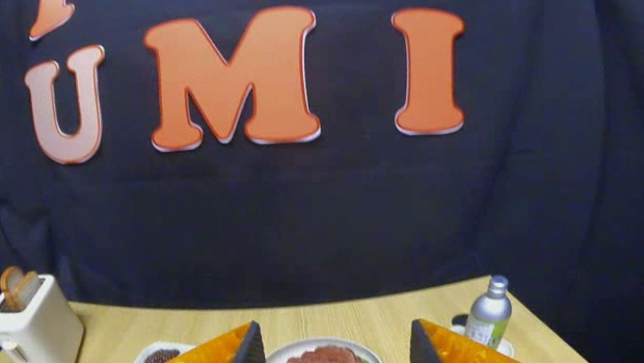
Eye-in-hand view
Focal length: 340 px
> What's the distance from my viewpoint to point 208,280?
In this image, the depth of point 208,280 is roughly 789 mm.
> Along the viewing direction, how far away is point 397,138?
Point 397,138 appears at a camera distance of 677 mm.
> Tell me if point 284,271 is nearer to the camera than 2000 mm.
Yes
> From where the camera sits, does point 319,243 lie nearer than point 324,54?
No
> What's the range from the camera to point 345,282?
Measured from the camera, point 345,282 is 792 mm away.
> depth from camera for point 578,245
The range from the camera to point 578,245 is 732 mm.
